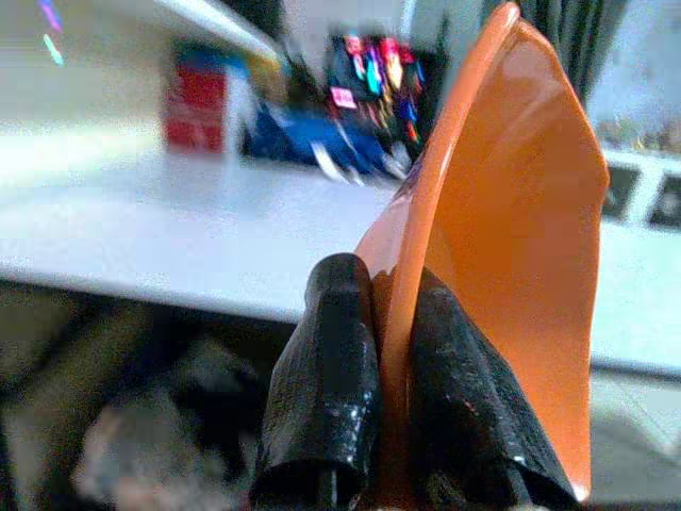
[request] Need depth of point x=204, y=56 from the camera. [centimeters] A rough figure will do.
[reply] 91
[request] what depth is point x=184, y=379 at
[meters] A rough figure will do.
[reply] 0.85
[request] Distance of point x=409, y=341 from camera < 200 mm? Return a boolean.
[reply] True
